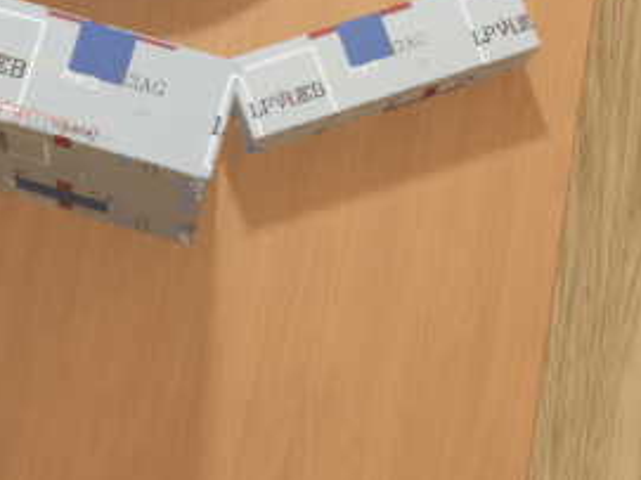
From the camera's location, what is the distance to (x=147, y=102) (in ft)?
2.775

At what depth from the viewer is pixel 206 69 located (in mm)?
853

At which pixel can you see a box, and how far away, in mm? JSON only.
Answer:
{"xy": [381, 62], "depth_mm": 989}

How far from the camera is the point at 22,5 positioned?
2.781ft

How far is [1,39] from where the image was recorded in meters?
0.843

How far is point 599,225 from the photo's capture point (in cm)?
190.4
